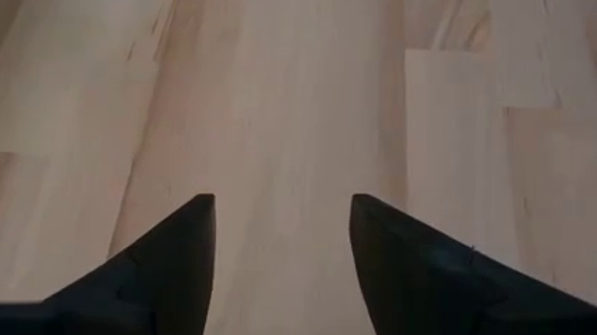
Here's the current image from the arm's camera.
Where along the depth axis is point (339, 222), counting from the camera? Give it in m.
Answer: 0.227
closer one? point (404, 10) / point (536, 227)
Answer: point (536, 227)
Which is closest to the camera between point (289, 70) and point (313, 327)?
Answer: point (313, 327)
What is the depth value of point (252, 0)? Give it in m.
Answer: 0.282
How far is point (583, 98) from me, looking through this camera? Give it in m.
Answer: 0.246
